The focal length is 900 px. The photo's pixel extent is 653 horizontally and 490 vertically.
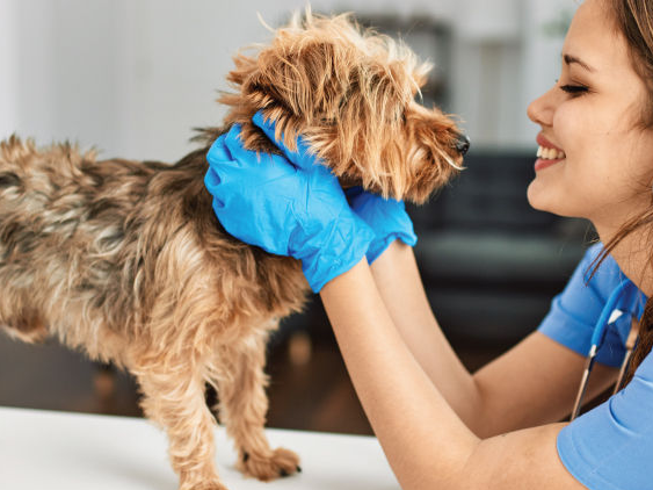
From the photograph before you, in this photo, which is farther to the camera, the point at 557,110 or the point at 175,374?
the point at 175,374

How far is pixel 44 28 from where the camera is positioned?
26.6ft

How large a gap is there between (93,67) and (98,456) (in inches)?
328

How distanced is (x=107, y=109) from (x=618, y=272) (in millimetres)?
8762

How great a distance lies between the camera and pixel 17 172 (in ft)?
4.84

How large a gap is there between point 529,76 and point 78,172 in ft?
24.9

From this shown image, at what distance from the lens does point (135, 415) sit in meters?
4.13

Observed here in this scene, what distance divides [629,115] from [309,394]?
3.54 m

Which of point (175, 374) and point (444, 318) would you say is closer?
point (175, 374)

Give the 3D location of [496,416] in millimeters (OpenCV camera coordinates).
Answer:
(290, 291, 1518)

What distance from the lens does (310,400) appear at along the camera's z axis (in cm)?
439

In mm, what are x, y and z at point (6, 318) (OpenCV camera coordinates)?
(-512, 119, 1481)

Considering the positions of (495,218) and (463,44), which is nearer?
(495,218)

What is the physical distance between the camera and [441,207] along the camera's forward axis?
6.00 meters

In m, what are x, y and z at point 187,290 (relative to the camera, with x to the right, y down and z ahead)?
(-0.21, 0.07, 1.35)

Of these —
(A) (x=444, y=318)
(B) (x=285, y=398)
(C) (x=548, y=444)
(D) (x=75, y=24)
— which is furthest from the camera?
(D) (x=75, y=24)

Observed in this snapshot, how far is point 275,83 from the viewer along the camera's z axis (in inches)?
53.2

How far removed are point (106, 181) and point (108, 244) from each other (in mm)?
115

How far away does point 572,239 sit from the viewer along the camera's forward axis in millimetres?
5061

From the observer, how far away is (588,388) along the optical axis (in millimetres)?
1483

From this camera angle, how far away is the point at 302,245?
51.7 inches

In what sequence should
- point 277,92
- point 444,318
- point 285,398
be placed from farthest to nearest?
point 444,318 → point 285,398 → point 277,92

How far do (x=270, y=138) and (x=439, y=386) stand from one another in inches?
19.3
